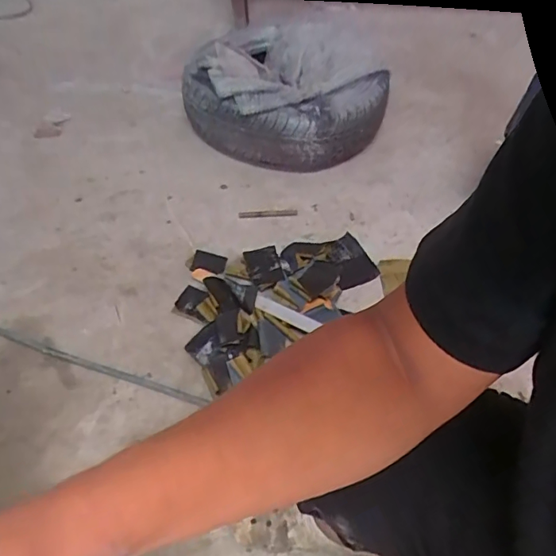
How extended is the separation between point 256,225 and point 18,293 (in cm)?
54.1

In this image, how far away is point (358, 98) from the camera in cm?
122.5

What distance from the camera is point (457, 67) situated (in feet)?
5.434

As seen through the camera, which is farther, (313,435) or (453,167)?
(453,167)

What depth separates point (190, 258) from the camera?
1.097 meters

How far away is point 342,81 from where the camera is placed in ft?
4.166

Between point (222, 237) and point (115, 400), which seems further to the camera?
point (222, 237)

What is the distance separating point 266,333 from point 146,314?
254 millimetres

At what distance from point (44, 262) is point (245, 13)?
5.067ft

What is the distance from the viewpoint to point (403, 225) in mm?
1163

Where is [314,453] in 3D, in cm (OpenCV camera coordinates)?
(2.0, 9.3, 25.6)

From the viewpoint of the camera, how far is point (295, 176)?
4.235 feet

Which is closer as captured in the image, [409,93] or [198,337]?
[198,337]

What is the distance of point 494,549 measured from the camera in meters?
0.331

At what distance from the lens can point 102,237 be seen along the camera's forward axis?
3.695 ft

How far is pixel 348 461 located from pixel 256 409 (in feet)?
0.225

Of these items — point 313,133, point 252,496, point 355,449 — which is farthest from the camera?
point 313,133

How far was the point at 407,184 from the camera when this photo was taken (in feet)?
4.145

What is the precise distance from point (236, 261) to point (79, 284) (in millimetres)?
337

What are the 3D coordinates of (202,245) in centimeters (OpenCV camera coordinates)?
(-17.4, -7.6, 111.5)

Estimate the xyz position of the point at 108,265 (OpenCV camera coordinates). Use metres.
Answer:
(-0.379, -0.027, 1.073)

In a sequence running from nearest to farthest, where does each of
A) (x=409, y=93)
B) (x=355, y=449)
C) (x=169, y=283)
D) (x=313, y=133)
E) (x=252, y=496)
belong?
(x=252, y=496), (x=355, y=449), (x=169, y=283), (x=313, y=133), (x=409, y=93)

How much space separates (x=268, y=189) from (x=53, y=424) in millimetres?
751
